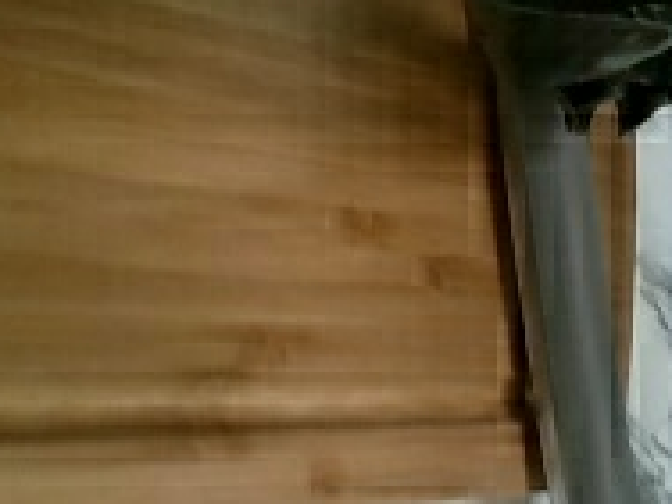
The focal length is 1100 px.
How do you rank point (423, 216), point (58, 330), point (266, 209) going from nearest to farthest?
point (58, 330), point (266, 209), point (423, 216)

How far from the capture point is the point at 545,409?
0.20 meters

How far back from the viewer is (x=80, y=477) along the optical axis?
0.525ft

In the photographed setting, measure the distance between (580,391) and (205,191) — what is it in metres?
0.08

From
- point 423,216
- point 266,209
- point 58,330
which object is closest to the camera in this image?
point 58,330

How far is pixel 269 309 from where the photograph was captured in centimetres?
18.3

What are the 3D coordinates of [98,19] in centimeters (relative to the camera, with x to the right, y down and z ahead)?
(-3.6, -3.5, 17.3)

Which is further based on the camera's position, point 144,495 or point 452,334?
point 452,334

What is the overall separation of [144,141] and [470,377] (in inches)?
2.96

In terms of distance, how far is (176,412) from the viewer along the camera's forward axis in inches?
6.70

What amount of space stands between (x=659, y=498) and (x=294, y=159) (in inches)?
5.35

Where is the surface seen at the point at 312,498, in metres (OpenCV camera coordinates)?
(-0.004, 0.041, 0.182)

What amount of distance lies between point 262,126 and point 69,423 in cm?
5.9

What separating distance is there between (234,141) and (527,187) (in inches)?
2.26

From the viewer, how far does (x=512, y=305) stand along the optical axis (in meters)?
0.22

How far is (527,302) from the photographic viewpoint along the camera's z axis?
0.21 metres

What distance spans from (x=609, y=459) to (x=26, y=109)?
0.380ft

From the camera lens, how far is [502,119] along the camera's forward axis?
21.4cm

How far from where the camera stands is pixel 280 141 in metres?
0.19

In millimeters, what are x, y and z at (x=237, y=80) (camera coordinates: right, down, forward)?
(-16, -28, 186)

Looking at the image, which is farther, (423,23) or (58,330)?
(423,23)

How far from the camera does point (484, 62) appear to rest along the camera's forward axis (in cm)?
22.2

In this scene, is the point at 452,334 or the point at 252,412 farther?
the point at 452,334
